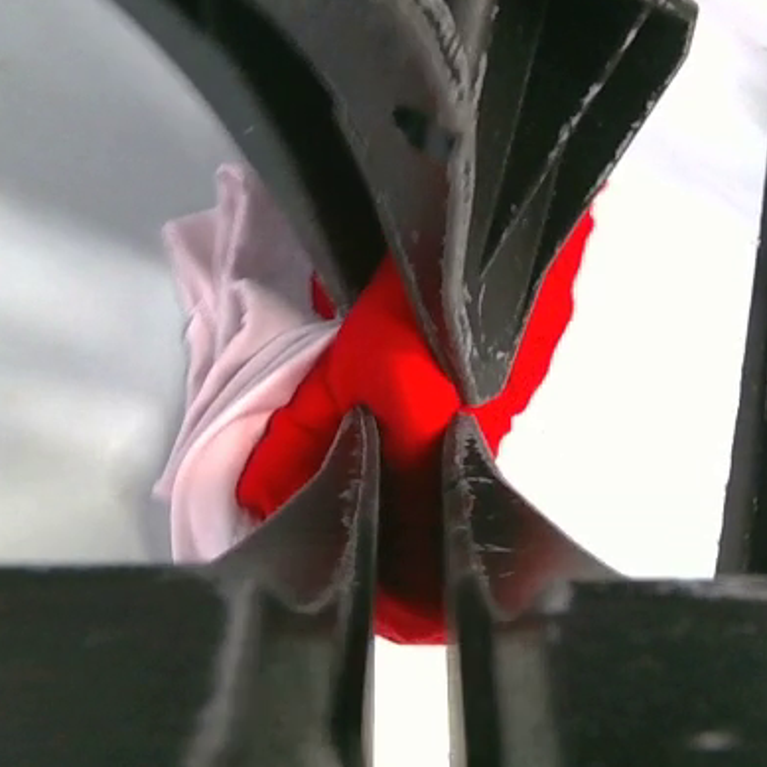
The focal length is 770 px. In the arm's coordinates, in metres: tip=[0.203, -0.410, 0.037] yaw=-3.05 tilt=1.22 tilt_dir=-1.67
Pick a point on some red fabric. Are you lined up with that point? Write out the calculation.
Red fabric: at (379, 365)
Going straight down, the gripper lands at: (413, 434)
Offset right in the image ~ -0.012 m
Offset up in the image ~ 0.010 m
Image right, in the arm's axes = (cos(yaw), sin(yaw)) = (cos(-3.05), sin(-3.05)) = (-0.996, -0.091)
Image up, in the arm's axes = (-sin(yaw), cos(yaw)) = (0.091, -0.996)
Move = offset right * image right + offset up * image up = -0.012 * (-0.996, -0.091) + 0.010 * (0.091, -0.996) = (0.013, -0.009) m
Goal = tip + move = (0.203, -0.410) + (0.013, -0.009) = (0.216, -0.419) m
Distance to move = sqrt(0.013**2 + (-0.009)**2) = 0.016 m
Lined up (within 0.02 m)? 0.016 < 0.02, so yes
